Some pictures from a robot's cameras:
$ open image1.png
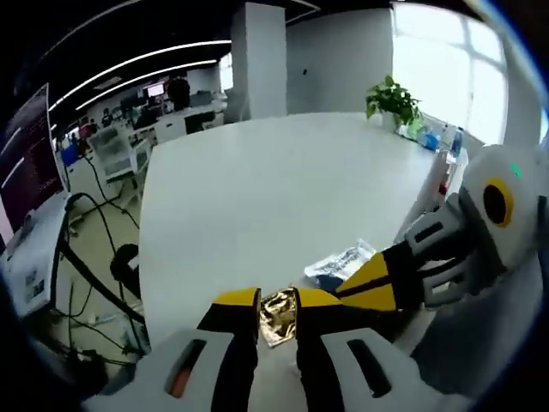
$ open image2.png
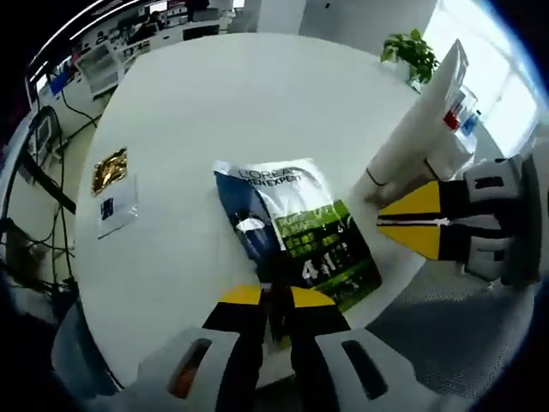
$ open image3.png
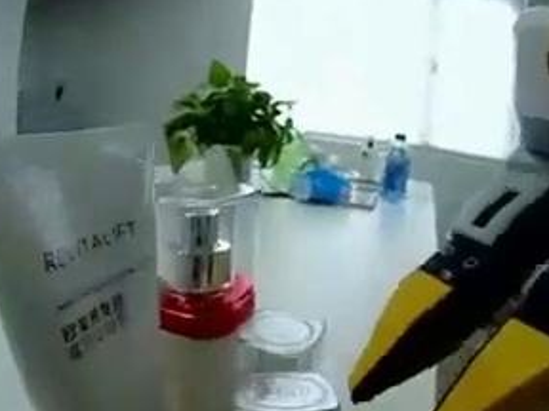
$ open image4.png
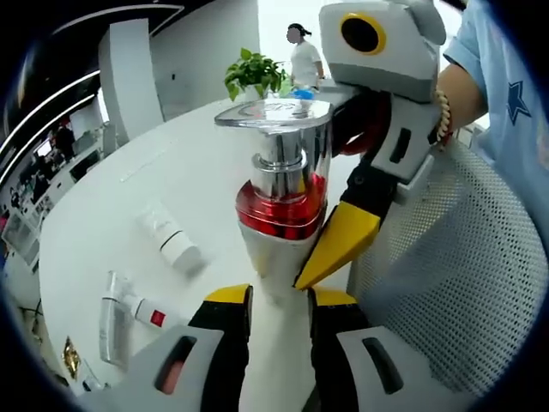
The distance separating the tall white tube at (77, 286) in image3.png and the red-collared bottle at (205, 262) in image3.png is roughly 5.4 centimeters.
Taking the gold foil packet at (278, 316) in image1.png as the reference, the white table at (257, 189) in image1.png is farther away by 21.5 centimeters.
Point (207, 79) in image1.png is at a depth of 390.4 centimeters.
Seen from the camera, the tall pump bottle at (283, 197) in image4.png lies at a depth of 6.7 centimeters.
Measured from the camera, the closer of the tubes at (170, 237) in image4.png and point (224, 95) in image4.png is the tubes at (170, 237) in image4.png.
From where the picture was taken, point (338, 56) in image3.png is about 252.2 centimeters away.
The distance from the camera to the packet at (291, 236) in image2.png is 14.6 centimeters.
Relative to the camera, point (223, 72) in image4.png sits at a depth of 221.3 centimeters.
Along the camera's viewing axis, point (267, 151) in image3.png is 123.1 centimeters out.
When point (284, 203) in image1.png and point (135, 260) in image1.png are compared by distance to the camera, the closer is point (284, 203) in image1.png.
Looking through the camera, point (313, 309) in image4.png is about 8.3 centimeters away.
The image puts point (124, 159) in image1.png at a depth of 124.1 centimeters.
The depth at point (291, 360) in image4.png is 11.5 centimeters.
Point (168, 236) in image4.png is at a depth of 19.0 centimeters.
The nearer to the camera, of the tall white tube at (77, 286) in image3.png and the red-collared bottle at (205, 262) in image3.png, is the tall white tube.
